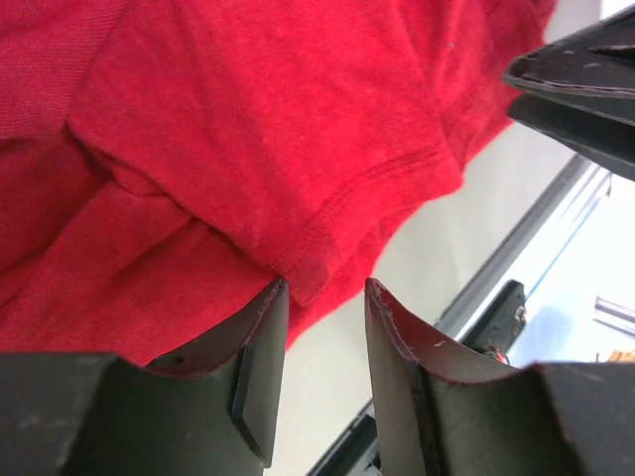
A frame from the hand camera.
Q1. How much distance separates the camera from the surface at 540,313?
A1. 16.5 inches

Q2. Determine the additional camera distance of the surface at 567,165 over the surface at 327,397.
A2. 5.0 inches

Q3. Camera-to-surface at 248,218 range?
A3. 5.4 inches

Q4. Can you tell how far the surface at 329,275 is from the camera?
A4. 6.4 inches

Q5. Does the surface at 121,173 appear closer to the camera than the surface at 412,227 in this picture?
A5. yes

